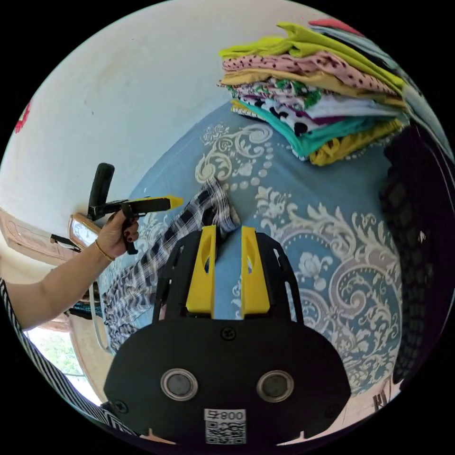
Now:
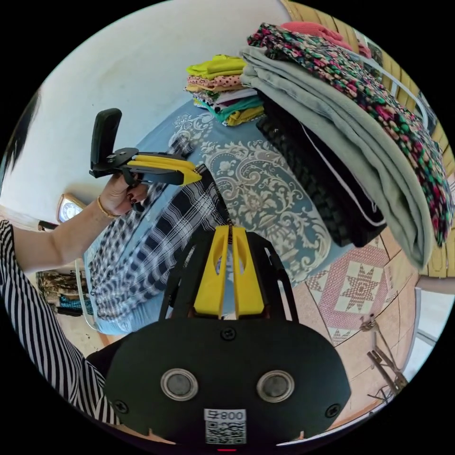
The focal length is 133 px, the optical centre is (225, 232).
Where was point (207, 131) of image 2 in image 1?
[265, 164]
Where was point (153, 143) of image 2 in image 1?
[172, 169]
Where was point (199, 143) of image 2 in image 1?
[252, 189]
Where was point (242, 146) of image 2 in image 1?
[343, 222]
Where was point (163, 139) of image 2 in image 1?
[187, 163]
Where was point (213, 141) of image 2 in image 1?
[280, 192]
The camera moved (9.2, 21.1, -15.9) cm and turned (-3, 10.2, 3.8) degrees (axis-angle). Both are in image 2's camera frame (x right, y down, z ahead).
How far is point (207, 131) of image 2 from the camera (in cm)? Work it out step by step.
In image 1: (265, 164)
Lens distortion: too large to triangulate
Depth by eye ≈ 39.8 cm
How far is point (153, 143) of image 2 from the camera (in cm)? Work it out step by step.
In image 1: (172, 169)
Lens distortion: too large to triangulate
Depth by eye ≈ 52.5 cm
